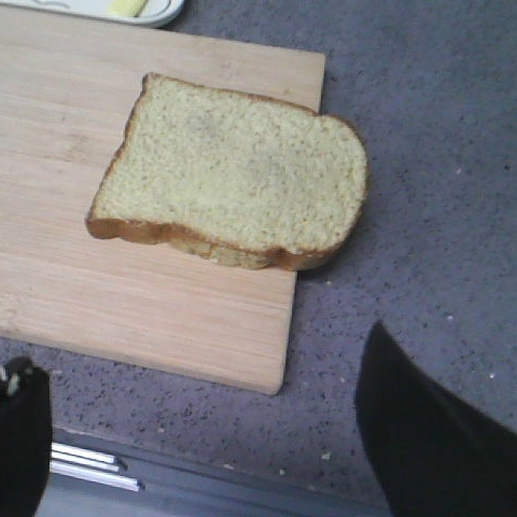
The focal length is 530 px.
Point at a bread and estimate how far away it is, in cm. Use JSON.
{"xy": [239, 178], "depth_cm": 29.6}
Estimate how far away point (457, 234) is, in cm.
31.6
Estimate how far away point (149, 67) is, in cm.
36.4
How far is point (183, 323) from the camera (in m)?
0.27
